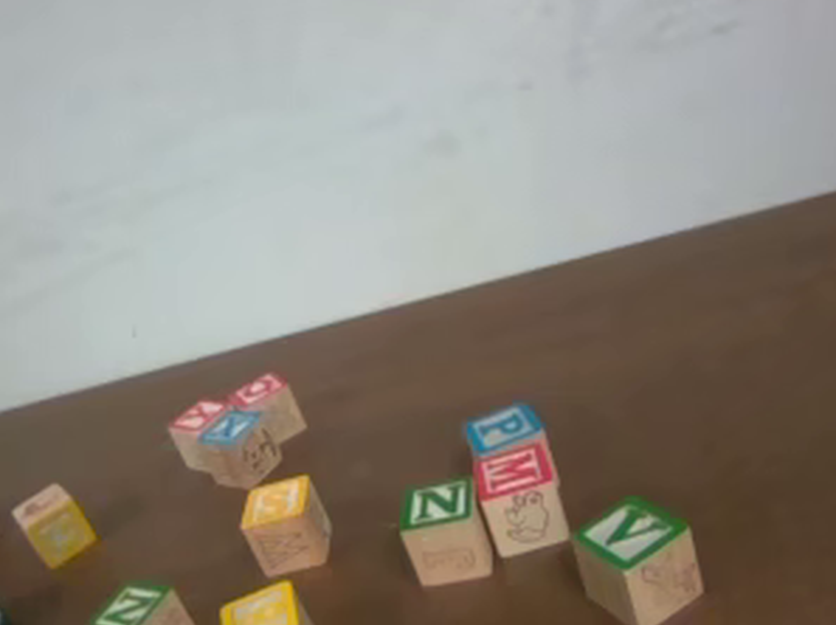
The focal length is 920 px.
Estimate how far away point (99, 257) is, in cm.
66.6
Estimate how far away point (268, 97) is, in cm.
58.0
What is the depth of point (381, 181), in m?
0.596
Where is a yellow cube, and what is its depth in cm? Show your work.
Position in the image: (54, 519)
Endpoints: (36, 497), (75, 555)
Apparent span = √((75 - 36)² + (555 - 497)²) = 70 px
True span ≈ 3.9 cm
Distance = focal length × true span / apparent span = 920 × 3.9 / 70 = 51.3 cm
